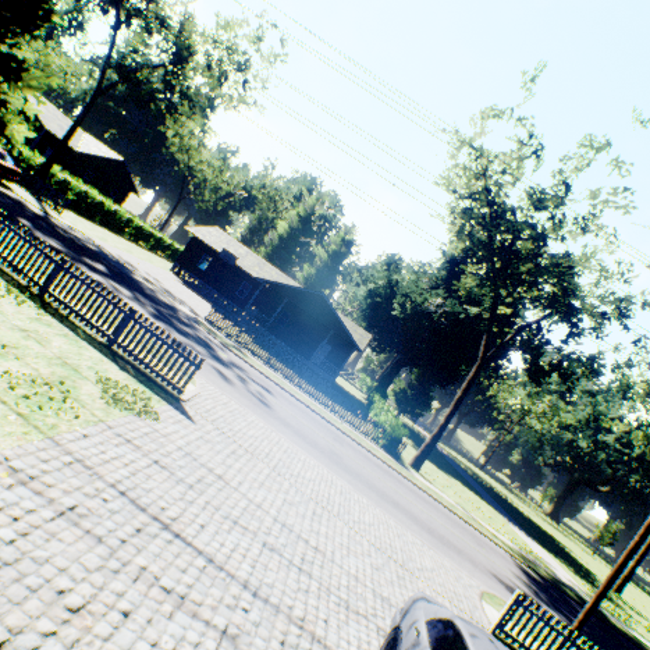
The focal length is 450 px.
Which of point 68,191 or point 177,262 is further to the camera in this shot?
point 177,262

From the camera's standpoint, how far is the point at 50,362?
9.14 m

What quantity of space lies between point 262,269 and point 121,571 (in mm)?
42842

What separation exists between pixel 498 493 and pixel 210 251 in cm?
4783

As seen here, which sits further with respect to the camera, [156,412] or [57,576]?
[156,412]

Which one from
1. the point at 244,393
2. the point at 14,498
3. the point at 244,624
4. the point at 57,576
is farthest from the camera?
the point at 244,393

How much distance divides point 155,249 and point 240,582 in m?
54.7

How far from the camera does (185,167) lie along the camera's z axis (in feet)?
261

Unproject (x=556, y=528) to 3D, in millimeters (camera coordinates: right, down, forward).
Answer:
(36675, 32393, 70476)

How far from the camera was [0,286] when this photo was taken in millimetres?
11213

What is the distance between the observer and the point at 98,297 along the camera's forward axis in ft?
40.8

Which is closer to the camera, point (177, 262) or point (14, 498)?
point (14, 498)

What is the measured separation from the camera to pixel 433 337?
49933 millimetres

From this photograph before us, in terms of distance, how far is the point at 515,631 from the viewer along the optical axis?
1125 centimetres

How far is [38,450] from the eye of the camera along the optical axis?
633cm

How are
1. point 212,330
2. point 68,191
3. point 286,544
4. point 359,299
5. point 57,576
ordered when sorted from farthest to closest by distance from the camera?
1. point 359,299
2. point 68,191
3. point 212,330
4. point 286,544
5. point 57,576

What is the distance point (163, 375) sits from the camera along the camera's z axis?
12149mm

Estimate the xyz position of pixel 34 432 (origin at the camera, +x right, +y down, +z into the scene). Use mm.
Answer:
(-4403, 1632, 6655)

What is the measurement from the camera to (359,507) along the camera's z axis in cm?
1346

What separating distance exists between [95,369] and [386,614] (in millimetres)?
8177

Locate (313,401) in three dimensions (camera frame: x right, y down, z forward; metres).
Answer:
(-0.68, 4.67, 26.84)

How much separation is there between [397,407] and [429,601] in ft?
193

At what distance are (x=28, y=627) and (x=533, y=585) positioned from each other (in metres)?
21.9
